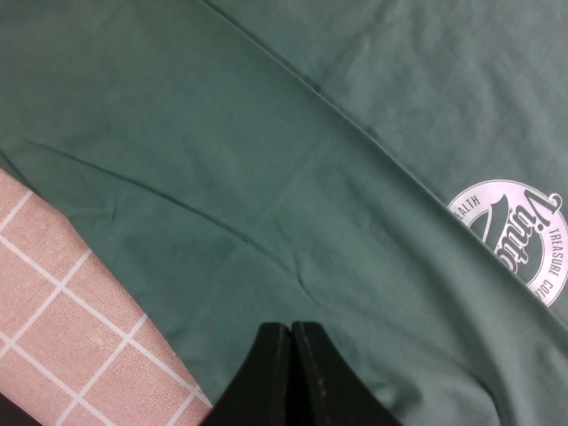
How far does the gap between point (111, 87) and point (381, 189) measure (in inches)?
6.71

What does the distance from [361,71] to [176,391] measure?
21.8 cm

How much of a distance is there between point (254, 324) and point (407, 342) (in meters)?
0.088

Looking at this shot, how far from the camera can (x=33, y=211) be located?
307mm

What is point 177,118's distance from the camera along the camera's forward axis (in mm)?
318

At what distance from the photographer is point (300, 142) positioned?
320mm

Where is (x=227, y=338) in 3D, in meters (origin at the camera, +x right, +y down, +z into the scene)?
(-0.032, 0.071, 0.304)

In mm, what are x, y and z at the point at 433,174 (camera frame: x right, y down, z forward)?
(90, -23, 324)

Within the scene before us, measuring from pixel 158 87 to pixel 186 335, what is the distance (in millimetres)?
147

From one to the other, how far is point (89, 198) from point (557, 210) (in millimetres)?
277

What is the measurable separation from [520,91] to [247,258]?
0.644 ft

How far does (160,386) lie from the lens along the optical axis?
30.0 cm

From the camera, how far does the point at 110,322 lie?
0.303 m

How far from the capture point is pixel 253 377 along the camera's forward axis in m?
0.089

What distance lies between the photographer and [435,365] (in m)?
0.310

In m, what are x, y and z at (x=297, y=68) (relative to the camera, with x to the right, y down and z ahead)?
(0.008, -0.087, 0.326)

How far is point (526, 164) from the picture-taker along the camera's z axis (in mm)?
330

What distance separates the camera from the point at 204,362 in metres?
0.303
